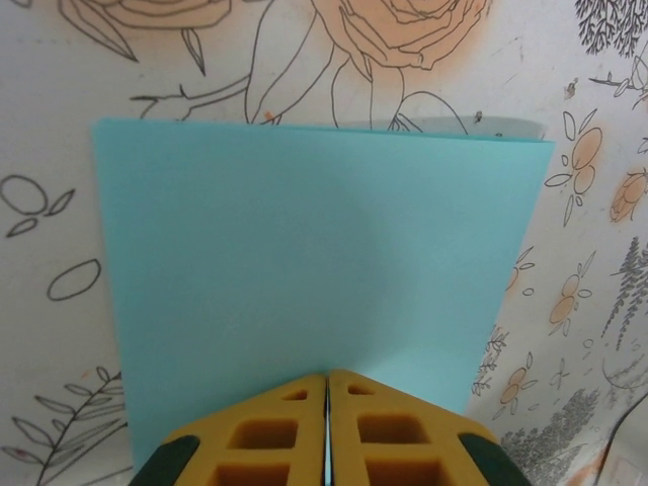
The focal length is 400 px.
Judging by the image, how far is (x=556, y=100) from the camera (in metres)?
0.096

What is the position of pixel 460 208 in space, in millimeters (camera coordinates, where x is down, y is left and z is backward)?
(-8, -32, -92)

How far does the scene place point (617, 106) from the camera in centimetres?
10.9

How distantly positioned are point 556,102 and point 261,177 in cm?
7.7

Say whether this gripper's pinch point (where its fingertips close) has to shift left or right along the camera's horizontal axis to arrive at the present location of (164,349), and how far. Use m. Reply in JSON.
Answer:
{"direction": "left", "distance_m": 0.029}

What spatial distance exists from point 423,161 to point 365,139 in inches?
0.61

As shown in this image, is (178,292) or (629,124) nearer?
(178,292)

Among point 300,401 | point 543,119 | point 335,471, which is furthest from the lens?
point 543,119

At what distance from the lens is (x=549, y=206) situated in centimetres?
11.2

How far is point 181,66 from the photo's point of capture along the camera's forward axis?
0.055 metres

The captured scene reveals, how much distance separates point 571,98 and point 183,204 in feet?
0.316

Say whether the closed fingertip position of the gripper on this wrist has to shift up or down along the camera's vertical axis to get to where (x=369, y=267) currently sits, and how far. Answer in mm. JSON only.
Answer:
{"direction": "up", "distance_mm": 30}

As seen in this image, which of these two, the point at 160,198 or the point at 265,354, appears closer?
the point at 160,198

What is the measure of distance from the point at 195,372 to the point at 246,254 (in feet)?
0.083

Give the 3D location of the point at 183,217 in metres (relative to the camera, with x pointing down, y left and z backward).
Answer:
(-0.004, 0.021, -0.063)

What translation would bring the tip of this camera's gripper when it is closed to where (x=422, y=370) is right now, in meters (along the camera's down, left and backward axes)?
(0.000, -0.027, -0.017)

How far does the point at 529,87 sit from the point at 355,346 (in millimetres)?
71

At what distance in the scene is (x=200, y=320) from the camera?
0.071 metres

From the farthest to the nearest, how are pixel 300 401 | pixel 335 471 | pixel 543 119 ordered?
pixel 543 119 → pixel 300 401 → pixel 335 471

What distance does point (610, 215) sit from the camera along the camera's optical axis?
0.434ft

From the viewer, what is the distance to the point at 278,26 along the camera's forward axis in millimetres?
59

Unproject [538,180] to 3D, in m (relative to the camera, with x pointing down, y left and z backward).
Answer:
(-0.016, -0.057, -0.103)

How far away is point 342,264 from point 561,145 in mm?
70

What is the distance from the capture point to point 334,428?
6.5 centimetres

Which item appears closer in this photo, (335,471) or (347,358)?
(335,471)

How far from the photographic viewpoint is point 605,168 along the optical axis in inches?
4.71

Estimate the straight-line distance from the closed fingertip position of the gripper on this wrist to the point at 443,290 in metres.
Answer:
0.038
